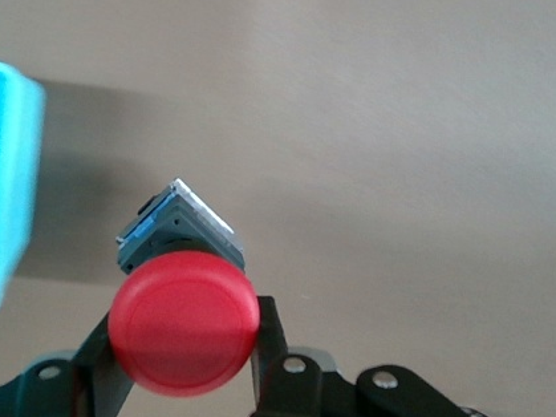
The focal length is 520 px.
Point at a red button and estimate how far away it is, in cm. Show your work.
Location: (185, 315)
Edge pixels: (150, 389), (217, 256)
Apparent size = √((217 − 150)² + (389 − 256)²) = 149 px
True size ≈ 3.7 cm
Depth = focal length × true size ÷ apparent size = 520 × 3.7 ÷ 149 = 12.9 cm
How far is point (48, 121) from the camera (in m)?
0.277
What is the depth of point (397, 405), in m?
0.101
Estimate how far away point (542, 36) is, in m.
0.301
